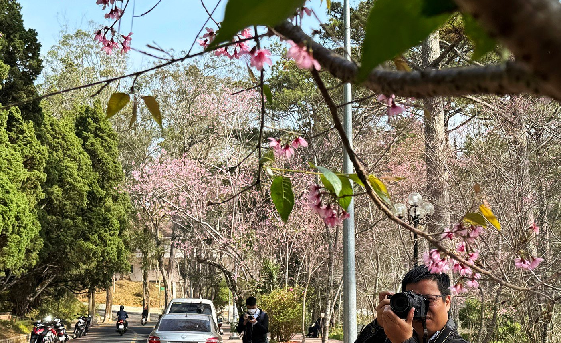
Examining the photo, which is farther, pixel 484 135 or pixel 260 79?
pixel 484 135

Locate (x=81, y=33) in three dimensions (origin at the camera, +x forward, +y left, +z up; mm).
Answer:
(39959, 11428, 7935)

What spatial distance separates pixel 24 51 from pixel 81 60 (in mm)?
17342

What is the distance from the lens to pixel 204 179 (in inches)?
1006

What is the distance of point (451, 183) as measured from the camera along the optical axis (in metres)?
14.8

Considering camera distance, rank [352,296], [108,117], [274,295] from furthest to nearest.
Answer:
1. [274,295]
2. [352,296]
3. [108,117]

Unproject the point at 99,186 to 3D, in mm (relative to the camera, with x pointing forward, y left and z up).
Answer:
(29665, 7763, -653)

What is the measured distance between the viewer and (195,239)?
102 ft

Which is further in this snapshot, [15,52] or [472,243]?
[15,52]

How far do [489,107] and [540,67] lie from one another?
14025 millimetres

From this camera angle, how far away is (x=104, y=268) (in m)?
29.4

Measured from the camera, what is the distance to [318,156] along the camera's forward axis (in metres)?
16.0

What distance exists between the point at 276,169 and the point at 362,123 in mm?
12139

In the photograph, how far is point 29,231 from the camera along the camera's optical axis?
19759 mm

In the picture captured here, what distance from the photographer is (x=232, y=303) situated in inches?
1608

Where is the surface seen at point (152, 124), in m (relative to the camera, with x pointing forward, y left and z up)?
(40.06, 7.40, 2.70)

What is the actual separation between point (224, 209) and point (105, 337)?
8499mm

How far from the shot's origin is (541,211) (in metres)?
15.3

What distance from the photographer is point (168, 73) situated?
35.5 m

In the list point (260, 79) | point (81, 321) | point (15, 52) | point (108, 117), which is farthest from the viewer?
point (81, 321)

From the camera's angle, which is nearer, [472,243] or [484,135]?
[472,243]

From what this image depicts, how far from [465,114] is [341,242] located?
4789 mm

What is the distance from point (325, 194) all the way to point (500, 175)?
11854mm
